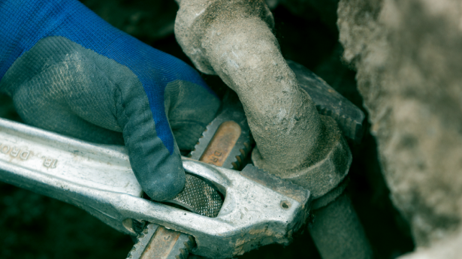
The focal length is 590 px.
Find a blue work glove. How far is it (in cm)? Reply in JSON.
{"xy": [89, 76], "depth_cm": 39.3}
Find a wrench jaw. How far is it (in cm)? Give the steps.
Position in the image: (234, 218)
Edge pixels: (88, 209), (308, 211)
Size in the image = √((308 - 88)² + (211 - 209)²) = 220 px
Actual size ≈ 13.5 cm
Depth = focal length · actual size / size in the image = 590 · 13.5 / 220 = 36.2 cm
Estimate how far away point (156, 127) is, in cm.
38.0
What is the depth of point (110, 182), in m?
0.384
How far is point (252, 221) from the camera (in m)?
0.356
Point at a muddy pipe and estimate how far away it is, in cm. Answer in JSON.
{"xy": [262, 95], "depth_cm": 35.4}
